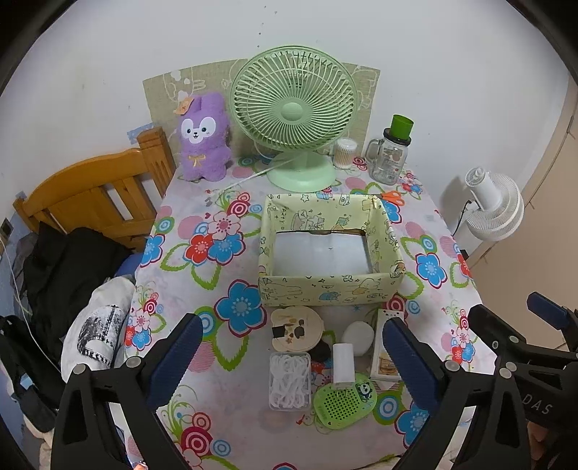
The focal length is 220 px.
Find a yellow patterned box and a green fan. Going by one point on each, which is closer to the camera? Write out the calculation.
Yellow patterned box: pixel (360, 214), depth ≈ 38.5 cm
Green fan: pixel (293, 98), depth ≈ 28.7 cm
Depths: 28.7 < 38.5
Closer: green fan
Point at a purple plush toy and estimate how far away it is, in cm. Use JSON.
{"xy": [203, 121], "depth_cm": 42.4}
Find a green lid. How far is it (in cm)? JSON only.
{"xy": [400, 129], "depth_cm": 41.7}
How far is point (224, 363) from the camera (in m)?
0.293
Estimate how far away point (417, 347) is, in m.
0.077
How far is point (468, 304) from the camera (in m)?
0.349
